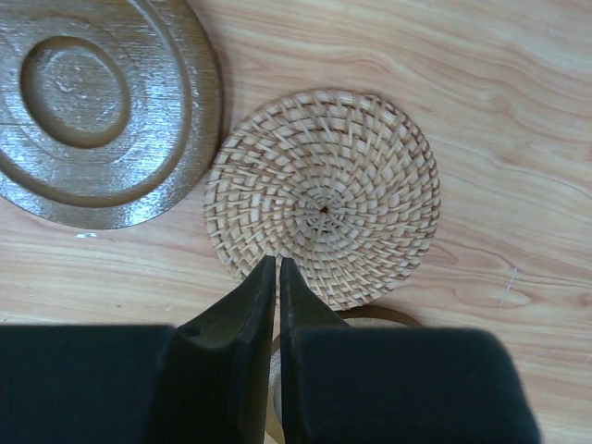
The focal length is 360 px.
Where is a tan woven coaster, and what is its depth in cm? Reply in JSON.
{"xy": [324, 180], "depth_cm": 15.7}
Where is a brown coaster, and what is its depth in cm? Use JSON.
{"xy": [109, 85], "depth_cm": 13.6}
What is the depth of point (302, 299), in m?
0.10
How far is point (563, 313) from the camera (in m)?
0.20
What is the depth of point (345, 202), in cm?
16.1
